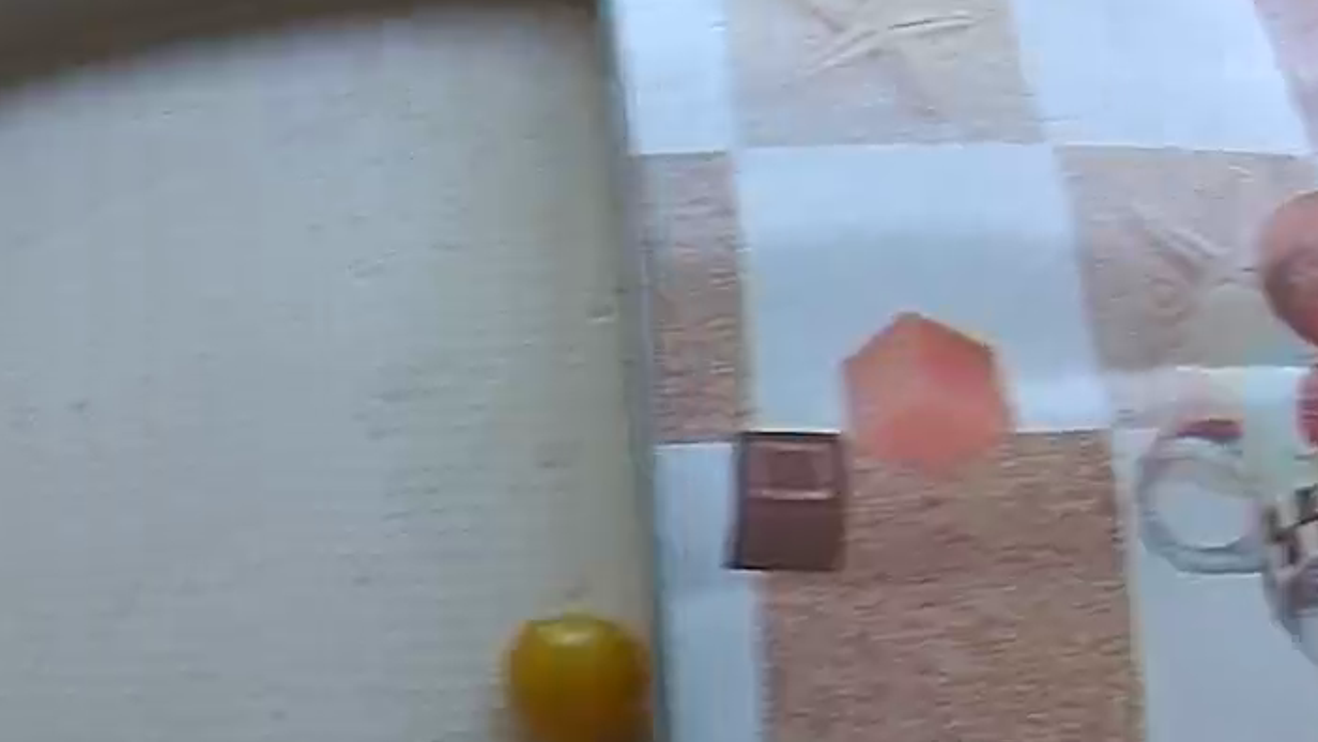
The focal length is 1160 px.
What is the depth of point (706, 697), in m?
0.186
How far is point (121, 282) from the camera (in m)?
0.226
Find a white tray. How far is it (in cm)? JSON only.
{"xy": [188, 307], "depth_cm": 22.1}
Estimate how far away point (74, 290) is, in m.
0.227
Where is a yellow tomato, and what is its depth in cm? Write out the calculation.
Location: (575, 680)
Edges: (509, 690), (647, 676)
Span in pixels = sqrt((647 - 509)**2 + (690 - 676)**2) = 139 px
True span ~ 2.1 cm
Distance from the camera = focal length * true span / span in pixels = 1160 * 2.1 / 139 = 17.5 cm
